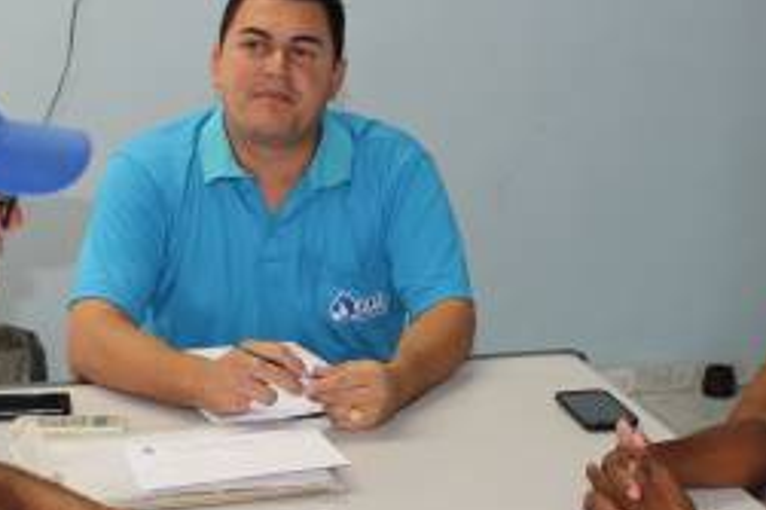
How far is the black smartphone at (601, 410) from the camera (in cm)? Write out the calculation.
Edges: (555, 394), (638, 425)
True span parallel to the image plane ≈ 12.9 cm
Apparent span = √((638 − 555)² + (425 − 394)²) = 89 px
Focal length ≈ 1700 px
Depth = focal length × true span ÷ apparent span = 1700 × 12.9 ÷ 89 = 246.4 cm
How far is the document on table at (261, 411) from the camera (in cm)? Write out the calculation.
Edges: (199, 412), (323, 405)
True span parallel to the image plane ≈ 17.4 cm
Apparent span = √((323 − 199)² + (412 − 405)²) = 124 px
Depth = focal length × true span ÷ apparent span = 1700 × 17.4 ÷ 124 = 238.5 cm
